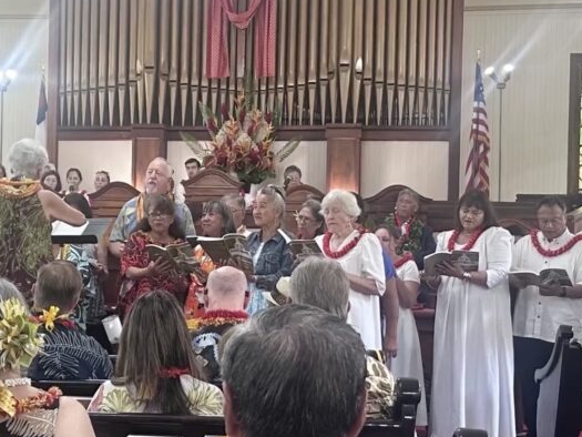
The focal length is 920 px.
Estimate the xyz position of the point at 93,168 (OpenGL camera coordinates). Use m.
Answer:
(-2.29, 0.59, -10.54)

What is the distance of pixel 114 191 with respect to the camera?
8.76 meters

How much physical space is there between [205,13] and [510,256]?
6.11m

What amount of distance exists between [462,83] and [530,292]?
563cm

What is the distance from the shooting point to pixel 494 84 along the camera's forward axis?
11.2m

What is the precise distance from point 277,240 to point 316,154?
17.1 ft

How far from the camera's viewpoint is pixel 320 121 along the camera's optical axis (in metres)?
10.5

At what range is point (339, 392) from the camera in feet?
5.22

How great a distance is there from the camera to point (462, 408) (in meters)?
5.42

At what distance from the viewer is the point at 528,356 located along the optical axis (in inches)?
228

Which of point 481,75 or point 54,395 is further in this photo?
point 481,75

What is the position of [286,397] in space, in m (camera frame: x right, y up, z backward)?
(-0.01, -0.30, -1.56)

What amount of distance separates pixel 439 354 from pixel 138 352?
9.89ft

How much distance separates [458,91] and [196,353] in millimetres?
7547

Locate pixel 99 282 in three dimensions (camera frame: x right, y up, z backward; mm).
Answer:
(-1153, -383, -5449)

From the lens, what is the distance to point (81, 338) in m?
3.73

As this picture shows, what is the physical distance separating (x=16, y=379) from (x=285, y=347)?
1.05m

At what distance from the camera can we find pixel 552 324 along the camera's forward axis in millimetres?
5730

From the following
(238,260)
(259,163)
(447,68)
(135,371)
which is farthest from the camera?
(447,68)

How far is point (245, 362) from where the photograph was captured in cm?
162

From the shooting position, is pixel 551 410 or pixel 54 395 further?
pixel 551 410

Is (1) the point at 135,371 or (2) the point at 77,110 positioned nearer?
(1) the point at 135,371

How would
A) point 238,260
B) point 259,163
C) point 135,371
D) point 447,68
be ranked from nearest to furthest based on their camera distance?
point 135,371
point 238,260
point 259,163
point 447,68
